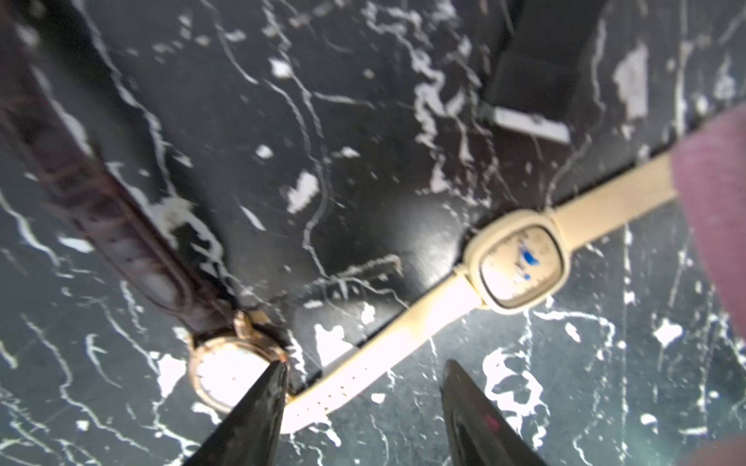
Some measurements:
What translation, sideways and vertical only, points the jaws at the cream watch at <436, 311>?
right 0.027 meters and up 0.014 meters
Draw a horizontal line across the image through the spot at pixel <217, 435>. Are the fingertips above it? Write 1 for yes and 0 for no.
1
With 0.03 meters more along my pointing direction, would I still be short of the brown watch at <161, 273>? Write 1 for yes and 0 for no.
0
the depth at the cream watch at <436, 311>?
0.103 meters
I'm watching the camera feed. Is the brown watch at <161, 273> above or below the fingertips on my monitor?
above
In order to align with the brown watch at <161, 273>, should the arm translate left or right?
left
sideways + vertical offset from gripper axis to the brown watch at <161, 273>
left 0.074 meters and up 0.033 meters
